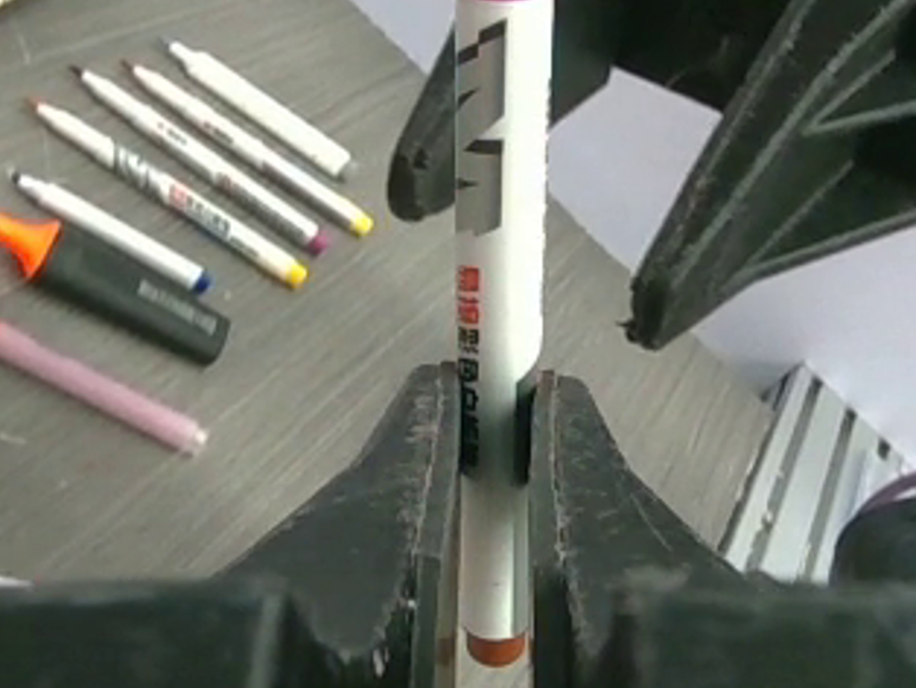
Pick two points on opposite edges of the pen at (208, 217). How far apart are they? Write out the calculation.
True size ≈ 13.2 cm
Edges: (33, 103), (304, 280)
Size in pixels = √((304 - 33)² + (280 - 103)²) = 324 px
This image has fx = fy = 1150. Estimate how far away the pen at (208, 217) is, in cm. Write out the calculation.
Distance from the camera = focal length × true size / size in pixels = 1150 × 13.2 / 324 = 46.9 cm
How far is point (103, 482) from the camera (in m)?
0.380
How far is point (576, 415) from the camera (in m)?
0.125
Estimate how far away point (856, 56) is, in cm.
15.8
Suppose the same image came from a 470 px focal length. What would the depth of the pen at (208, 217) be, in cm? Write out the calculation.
Distance from the camera = focal length × true size / size in pixels = 470 × 13.2 / 324 = 19.1 cm
